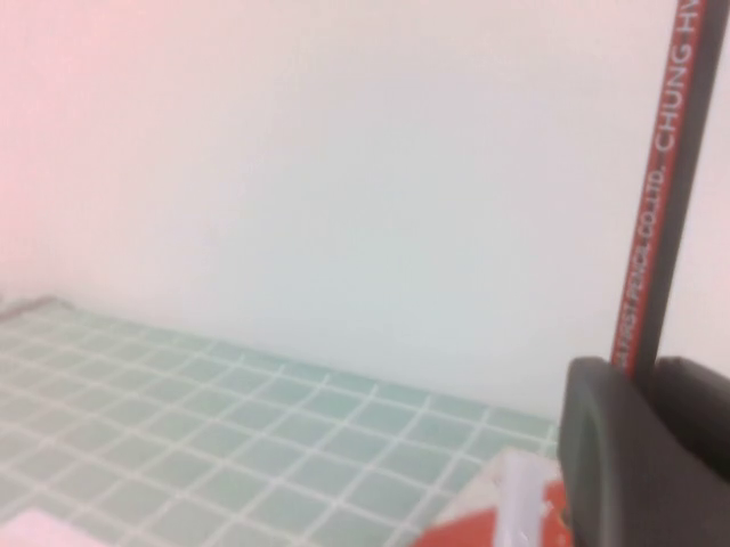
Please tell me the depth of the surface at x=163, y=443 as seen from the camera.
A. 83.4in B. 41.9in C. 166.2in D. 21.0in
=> D. 21.0in
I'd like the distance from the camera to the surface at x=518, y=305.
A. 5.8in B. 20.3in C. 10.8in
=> B. 20.3in
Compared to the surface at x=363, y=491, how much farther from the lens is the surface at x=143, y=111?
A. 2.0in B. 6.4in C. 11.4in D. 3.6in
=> B. 6.4in
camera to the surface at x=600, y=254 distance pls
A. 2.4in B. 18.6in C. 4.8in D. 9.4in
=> B. 18.6in
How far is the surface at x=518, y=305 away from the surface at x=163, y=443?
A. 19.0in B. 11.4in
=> B. 11.4in
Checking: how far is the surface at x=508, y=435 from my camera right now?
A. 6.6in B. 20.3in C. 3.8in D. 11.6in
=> B. 20.3in
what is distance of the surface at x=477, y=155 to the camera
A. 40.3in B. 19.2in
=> B. 19.2in
